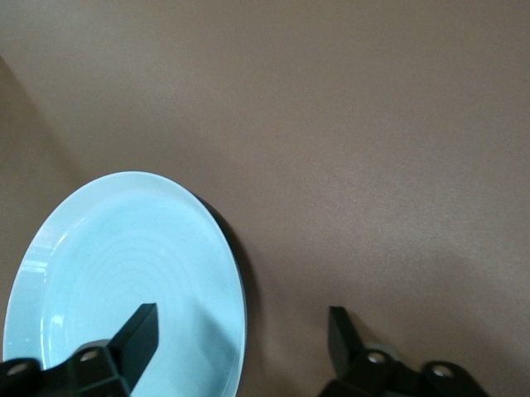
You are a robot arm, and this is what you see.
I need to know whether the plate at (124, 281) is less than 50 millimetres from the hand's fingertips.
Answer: No
